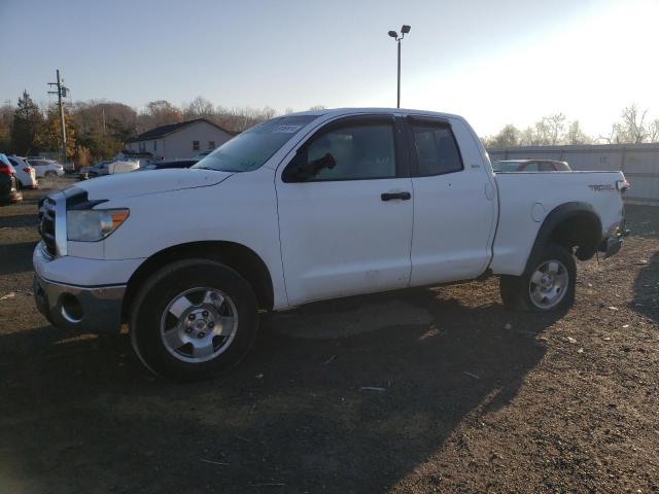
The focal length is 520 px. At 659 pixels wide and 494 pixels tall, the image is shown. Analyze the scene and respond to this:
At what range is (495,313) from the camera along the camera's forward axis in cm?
559

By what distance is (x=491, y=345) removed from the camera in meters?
4.64

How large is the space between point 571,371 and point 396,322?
1.70 metres

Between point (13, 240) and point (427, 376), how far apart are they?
9.73 meters

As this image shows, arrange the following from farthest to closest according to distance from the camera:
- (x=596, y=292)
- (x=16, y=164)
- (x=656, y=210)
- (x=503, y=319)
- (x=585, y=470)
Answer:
(x=16, y=164)
(x=656, y=210)
(x=596, y=292)
(x=503, y=319)
(x=585, y=470)

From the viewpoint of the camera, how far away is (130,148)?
249ft

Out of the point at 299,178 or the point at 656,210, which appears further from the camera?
the point at 656,210

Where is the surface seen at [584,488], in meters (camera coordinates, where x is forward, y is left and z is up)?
(2.62, -1.29, -1.22)

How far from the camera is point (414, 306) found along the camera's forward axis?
5.84 m

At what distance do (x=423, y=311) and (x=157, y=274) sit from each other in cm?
308

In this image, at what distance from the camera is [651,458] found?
292 cm

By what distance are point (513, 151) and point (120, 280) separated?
24895 millimetres

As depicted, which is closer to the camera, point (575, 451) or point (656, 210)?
point (575, 451)

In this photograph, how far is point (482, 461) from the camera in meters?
2.85

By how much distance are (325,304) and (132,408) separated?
5.50ft

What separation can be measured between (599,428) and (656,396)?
0.79 metres

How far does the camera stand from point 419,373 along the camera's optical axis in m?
4.01

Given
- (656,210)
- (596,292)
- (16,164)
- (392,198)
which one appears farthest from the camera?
(16,164)

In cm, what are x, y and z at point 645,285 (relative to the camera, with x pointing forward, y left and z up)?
(689, -419, -51)

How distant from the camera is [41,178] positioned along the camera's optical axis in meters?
36.9

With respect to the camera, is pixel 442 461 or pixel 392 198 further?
pixel 392 198

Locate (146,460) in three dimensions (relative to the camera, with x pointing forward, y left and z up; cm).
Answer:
(281, 99, -116)

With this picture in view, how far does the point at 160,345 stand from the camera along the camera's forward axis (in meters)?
3.58
